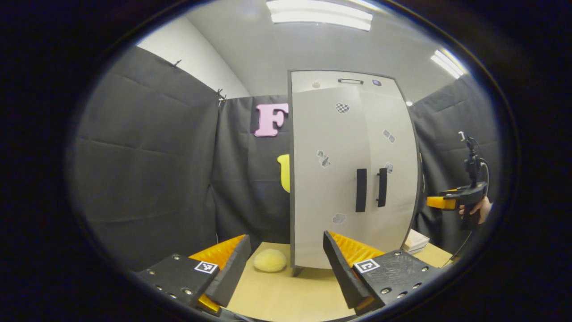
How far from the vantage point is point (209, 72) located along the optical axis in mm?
1334

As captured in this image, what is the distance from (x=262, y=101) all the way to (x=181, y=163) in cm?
89.6

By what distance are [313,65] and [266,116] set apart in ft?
5.684

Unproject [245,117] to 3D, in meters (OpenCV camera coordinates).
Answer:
(-0.351, -0.445, 1.145)

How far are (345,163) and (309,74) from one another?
1.600 feet

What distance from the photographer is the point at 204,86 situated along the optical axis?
37.97 inches

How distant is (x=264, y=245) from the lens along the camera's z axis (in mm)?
940

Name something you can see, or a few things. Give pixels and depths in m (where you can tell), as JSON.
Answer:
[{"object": "yellow fluffy ball", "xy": [270, 260], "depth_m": 0.600}, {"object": "wooden table", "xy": [286, 295]}, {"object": "white cabinet", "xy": [330, 147], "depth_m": 0.449}]

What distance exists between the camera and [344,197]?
419mm

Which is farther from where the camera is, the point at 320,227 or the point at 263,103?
the point at 263,103

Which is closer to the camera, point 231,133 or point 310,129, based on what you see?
point 310,129

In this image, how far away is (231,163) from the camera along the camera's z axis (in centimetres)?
106.0

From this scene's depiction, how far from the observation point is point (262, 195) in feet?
3.354

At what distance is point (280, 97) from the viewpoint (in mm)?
1186

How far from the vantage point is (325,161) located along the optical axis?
1.492ft

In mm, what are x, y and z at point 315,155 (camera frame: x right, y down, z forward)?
(100, -30, 473)

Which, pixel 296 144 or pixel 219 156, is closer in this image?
pixel 296 144

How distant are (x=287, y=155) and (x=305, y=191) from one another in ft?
1.961
